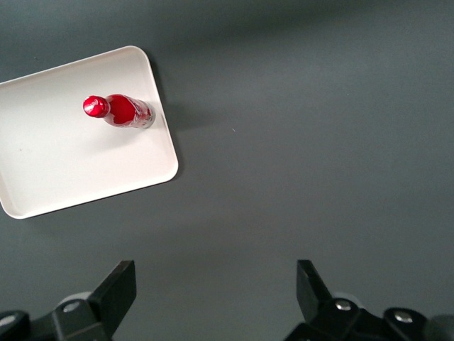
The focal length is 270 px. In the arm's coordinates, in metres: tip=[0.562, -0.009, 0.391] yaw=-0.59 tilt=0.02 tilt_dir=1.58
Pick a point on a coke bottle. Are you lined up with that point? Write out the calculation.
Coke bottle: pixel (120, 110)
Going straight down, the gripper lands at: (228, 174)
Offset right in the picture ~ -0.154 m
Offset up in the picture ~ 0.116 m
Picture right, in the arm's axes = (cos(yaw), sin(yaw)) = (cos(-0.59), sin(-0.59)) = (0.831, -0.556)
Picture up, in the arm's axes = (-sin(yaw), cos(yaw)) = (0.556, 0.831)
Move = offset right * picture right + offset up * picture up = -0.154 * (0.831, -0.556) + 0.116 * (0.556, 0.831) = (-0.063, 0.182) m
New position = tip + move = (0.562, -0.009) + (-0.063, 0.182) = (0.499, 0.173) m
Length of the move = sqrt((-0.063)**2 + 0.182**2) = 0.193 m
Lined up (within 0.02 m)? 0.193 >= 0.02, so no
